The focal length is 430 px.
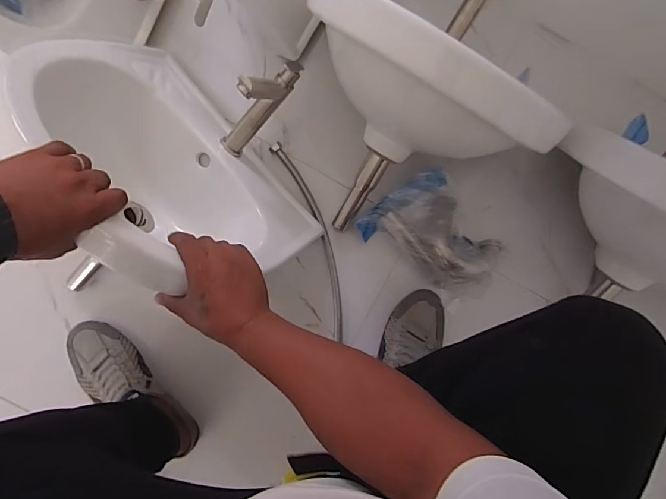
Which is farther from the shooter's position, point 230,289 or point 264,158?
point 264,158

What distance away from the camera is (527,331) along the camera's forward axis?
1.584 ft

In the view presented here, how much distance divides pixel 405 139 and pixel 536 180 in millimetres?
291

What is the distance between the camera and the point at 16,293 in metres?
0.712

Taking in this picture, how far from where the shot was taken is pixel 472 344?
517 millimetres

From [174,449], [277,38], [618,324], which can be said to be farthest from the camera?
[277,38]

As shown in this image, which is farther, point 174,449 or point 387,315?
point 387,315

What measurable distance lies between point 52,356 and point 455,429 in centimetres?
71.9

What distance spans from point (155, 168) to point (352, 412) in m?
0.495

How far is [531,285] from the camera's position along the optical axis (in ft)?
2.777

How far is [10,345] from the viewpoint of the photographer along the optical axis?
71.9 cm

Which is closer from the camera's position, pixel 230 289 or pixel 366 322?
pixel 230 289

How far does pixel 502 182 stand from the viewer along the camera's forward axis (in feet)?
2.748

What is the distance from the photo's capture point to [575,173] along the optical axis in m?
0.684

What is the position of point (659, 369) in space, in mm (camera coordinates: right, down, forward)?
(291, 107, 382)

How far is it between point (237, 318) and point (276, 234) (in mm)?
218

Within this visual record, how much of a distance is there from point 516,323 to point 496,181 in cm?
43.3

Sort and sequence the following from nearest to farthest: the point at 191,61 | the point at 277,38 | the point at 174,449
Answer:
the point at 174,449, the point at 277,38, the point at 191,61

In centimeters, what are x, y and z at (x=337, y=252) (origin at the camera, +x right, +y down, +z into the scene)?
(0.8, 0.5, 78.6)

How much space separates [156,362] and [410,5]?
0.830 metres

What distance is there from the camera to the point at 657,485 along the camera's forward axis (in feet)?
2.753

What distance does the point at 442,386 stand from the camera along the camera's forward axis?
1.726 ft

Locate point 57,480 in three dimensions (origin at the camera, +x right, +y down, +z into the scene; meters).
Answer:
(-0.258, 0.216, 0.400)
